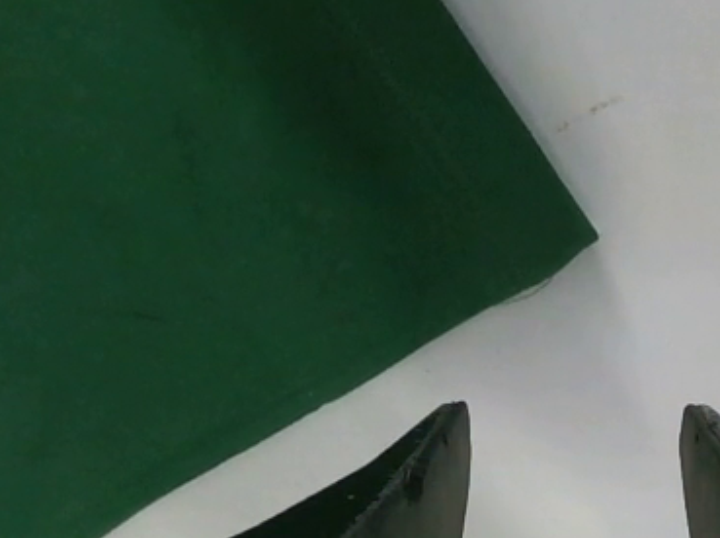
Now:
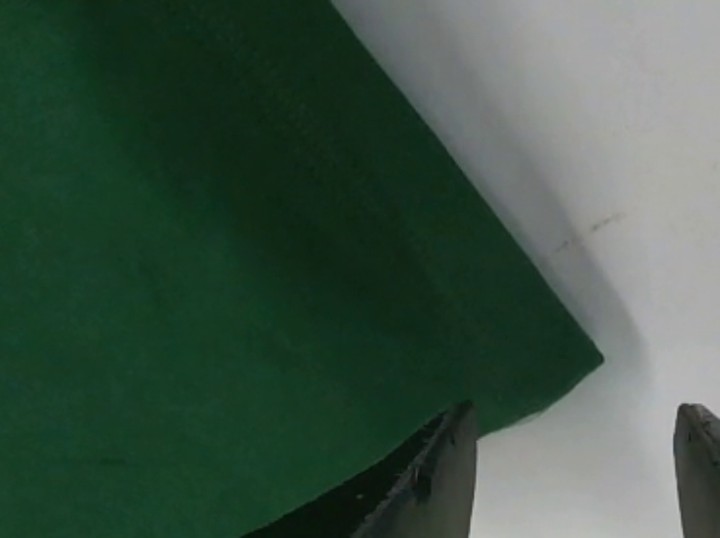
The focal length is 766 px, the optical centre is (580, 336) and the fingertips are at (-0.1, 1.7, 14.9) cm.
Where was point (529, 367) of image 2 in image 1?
[528, 241]
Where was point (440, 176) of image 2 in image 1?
[452, 52]
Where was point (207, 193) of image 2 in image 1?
[239, 59]
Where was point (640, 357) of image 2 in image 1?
[633, 236]
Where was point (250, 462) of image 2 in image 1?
[268, 324]
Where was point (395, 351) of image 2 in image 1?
[404, 221]
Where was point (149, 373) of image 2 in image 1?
[180, 231]
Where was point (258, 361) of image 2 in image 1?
[279, 225]
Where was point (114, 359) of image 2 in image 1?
[148, 216]
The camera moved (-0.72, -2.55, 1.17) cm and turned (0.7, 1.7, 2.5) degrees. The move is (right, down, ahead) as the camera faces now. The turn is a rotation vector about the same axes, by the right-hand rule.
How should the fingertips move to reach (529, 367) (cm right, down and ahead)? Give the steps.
Same point in image 1: (528, 241)
Lens distortion: small
Without the rotation = (528, 241) rotated by (-0.7, -1.7, -2.5) degrees = (501, 253)
Shift in y = 253 - 367 = -114 px
Pixels from centre = 253 - 336 = -83 px
Depth = (focal length * move down - pixels from centre * move ahead) / shift = (766 * (-2.55) - (-83) * 1.17) / (-114) = (-1953.3 - (-97.11)) / (-114) = -1856.19 / (-114) = 16.3 cm
Right of the camera = (x - centre x) * depth / focal length = (529 - 580) * 16.3 / 766 = -1.1 cm
Down from the camera = (y - centre y) * depth / focal length = (367 - 336) * 16.3 / 766 = 0.7 cm
Offset = (right, down, depth) - fingertips = (-1.1, 0.7, 16.3) - (-0.1, 1.7, 14.9) = (-1.0, -1.0, 1.4) cm
Between the fingers? no
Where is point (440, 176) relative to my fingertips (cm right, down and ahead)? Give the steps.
Same point in image 1: (452, 52)
Lens distortion: small
Without the rotation = (452, 52) rotated by (-0.7, -1.7, -2.5) degrees = (417, 67)
Shift in y = 67 - 176 = -109 px
Pixels from centre = 67 - 336 = -269 px
Depth = (focal length * move down - pixels from centre * move ahead) / shift = (766 * (-2.55) - (-269) * 1.17) / (-109) = (-1953.3 - (-314.73)) / (-109) = -1638.57 / (-109) = 15.0 cm
Right of the camera = (x - centre x) * depth / focal length = (440 - 580) * 15.0 / 766 = -2.7 cm
Down from the camera = (y - centre y) * depth / focal length = (176 - 336) * 15.0 / 766 = -3.1 cm
Offset = (right, down, depth) - fingertips = (-2.7, -3.1, 15.0) - (-0.1, 1.7, 14.9) = (-2.6, -4.8, 0.1) cm
Between the fingers? no
